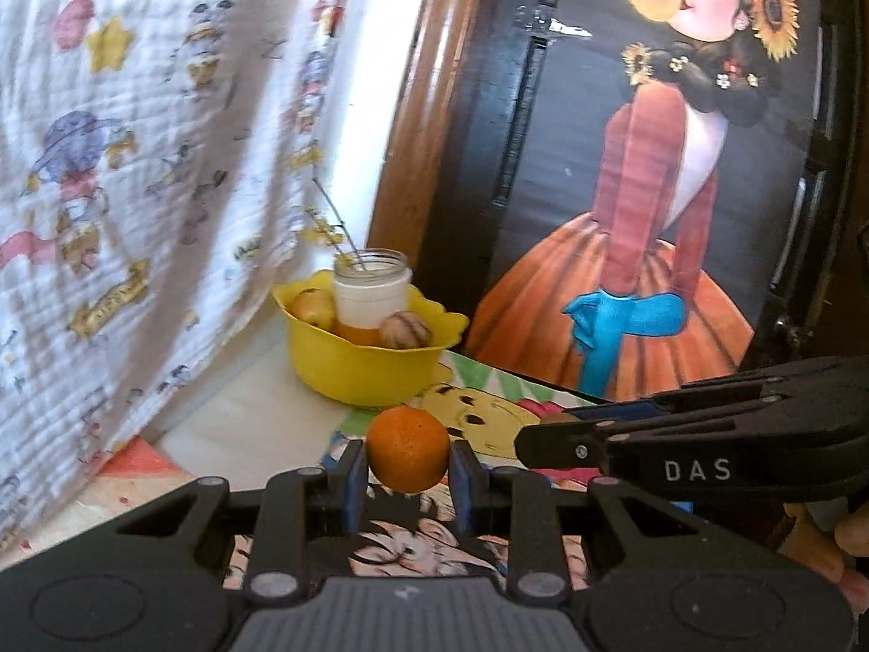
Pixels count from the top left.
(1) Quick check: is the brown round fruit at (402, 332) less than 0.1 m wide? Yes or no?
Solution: yes
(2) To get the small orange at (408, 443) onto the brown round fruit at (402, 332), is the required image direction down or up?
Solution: up
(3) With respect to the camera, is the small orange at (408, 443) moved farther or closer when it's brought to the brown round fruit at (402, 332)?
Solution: farther
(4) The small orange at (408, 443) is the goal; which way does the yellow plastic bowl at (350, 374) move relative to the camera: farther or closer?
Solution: closer
